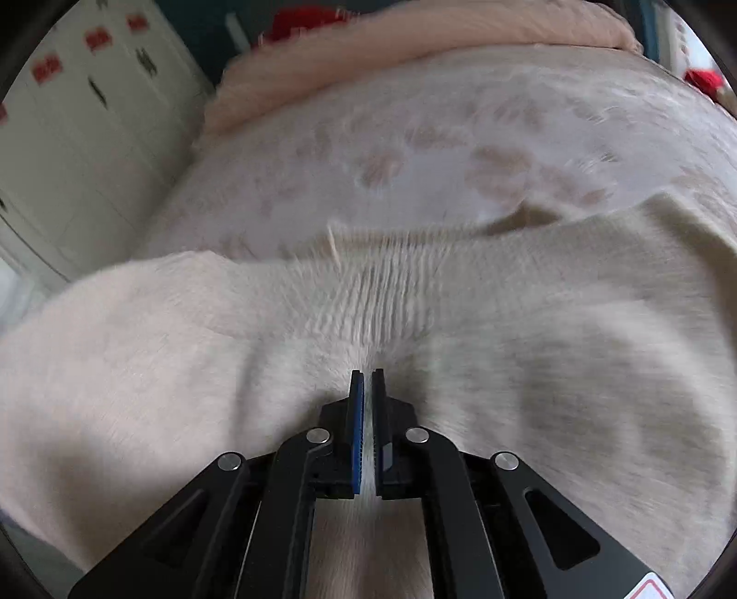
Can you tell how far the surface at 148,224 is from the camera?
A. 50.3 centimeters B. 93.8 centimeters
A
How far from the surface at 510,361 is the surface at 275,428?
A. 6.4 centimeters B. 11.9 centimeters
B
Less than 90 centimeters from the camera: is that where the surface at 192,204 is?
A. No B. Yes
B
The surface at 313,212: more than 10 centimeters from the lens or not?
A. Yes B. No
A
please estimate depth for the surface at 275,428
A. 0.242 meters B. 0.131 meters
B
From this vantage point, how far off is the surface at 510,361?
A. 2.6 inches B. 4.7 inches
B
